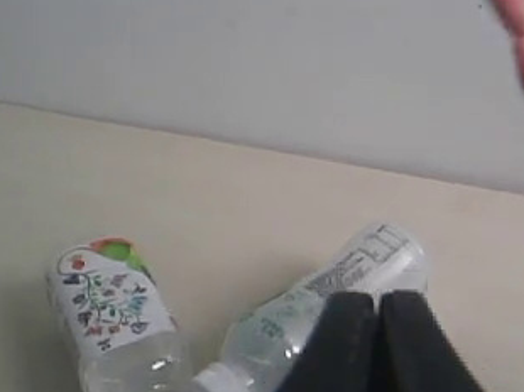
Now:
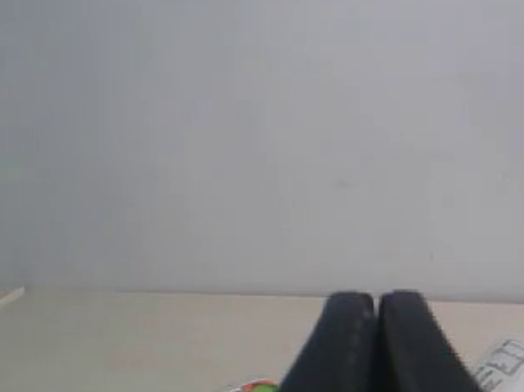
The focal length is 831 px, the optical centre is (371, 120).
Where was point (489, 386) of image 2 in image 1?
[359, 274]
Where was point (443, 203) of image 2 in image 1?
[334, 59]
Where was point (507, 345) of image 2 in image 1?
[382, 231]
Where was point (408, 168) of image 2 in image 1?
[300, 16]
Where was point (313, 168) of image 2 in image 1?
[195, 0]
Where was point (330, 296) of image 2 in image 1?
[201, 138]
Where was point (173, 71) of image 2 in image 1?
out of view
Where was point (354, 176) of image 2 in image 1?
[239, 16]
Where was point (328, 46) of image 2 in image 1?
out of view
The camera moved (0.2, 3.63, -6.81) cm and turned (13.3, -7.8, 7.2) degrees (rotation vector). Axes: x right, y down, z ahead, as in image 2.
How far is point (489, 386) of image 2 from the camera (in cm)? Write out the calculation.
Same point in image 1: (359, 274)
Lens distortion: small
Without the rotation = (359, 274) rotated by (-13.3, 7.8, -7.2) degrees = (510, 482)
Shift in y = 482 - 386 = 96 px
Pixels from centre = 482 - 120 = 362 px
Depth = (focal length * move down - pixels from centre * move ahead) / shift = (831 * 3.63 - 362 * (-6.81)) / 96 = (3016.53 - (-2465.22)) / 96 = 5481.75 / 96 = 57.1 cm
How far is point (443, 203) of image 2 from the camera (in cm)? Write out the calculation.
Same point in image 1: (334, 59)
Lens distortion: small
Without the rotation = (334, 59) rotated by (-13.3, 7.8, -7.2) degrees = (453, 251)
Shift in y = 251 - 203 = 48 px
Pixels from centre = 251 - 120 = 131 px
Depth = (focal length * move down - pixels from centre * move ahead) / shift = (831 * 3.63 - 131 * (-6.81)) / 48 = (3016.53 - (-892.11)) / 48 = 3908.64 / 48 = 81.4 cm
